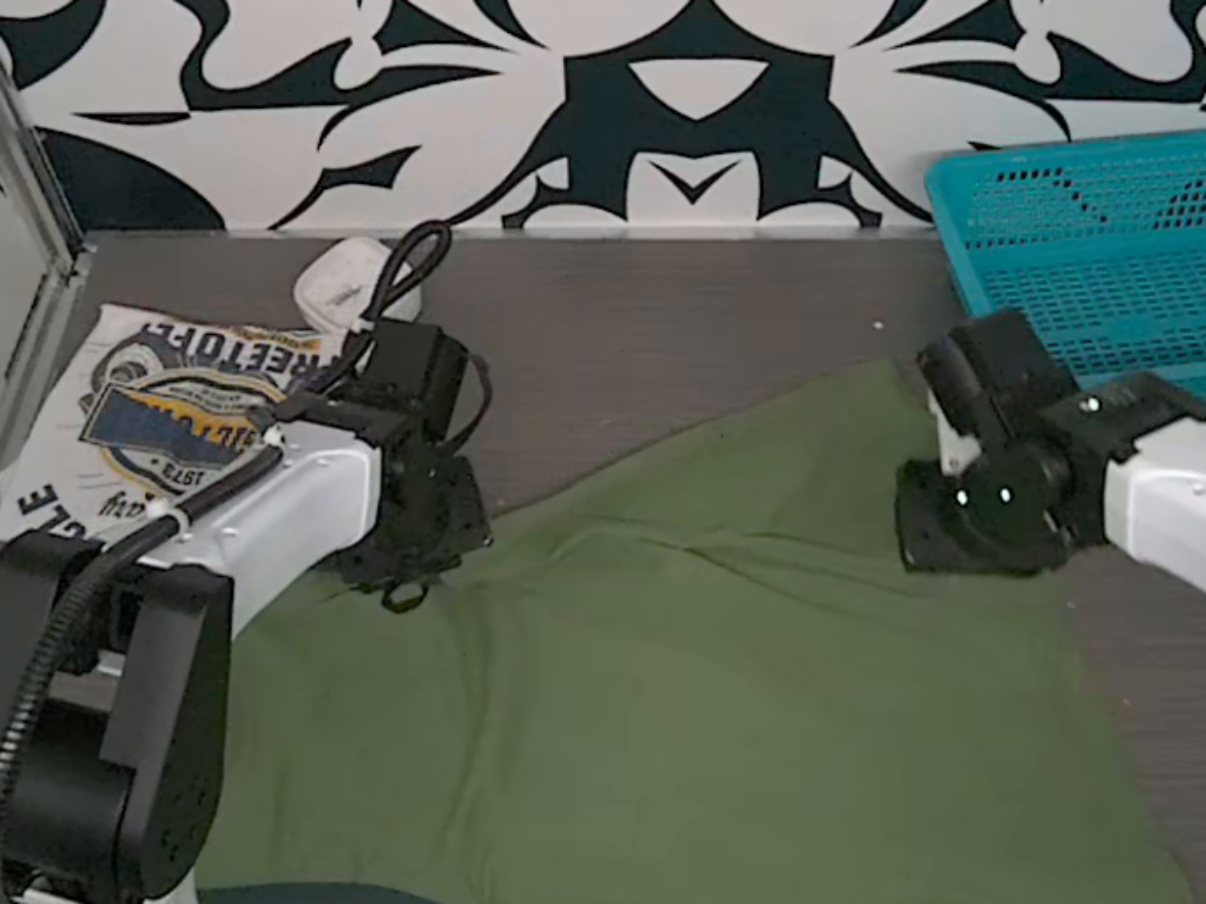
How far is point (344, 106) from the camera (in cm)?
117.2
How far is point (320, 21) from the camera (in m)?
1.10
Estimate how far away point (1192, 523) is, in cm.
58.9
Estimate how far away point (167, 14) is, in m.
1.10
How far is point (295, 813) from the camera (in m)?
0.88
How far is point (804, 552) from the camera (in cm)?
101.4
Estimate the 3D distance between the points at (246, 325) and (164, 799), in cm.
67.4
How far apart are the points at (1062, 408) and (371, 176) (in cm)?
76.0
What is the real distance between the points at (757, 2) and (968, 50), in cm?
18.9
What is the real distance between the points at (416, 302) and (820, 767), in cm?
51.4
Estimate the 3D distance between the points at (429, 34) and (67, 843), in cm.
77.8
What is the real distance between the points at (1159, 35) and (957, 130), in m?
0.18
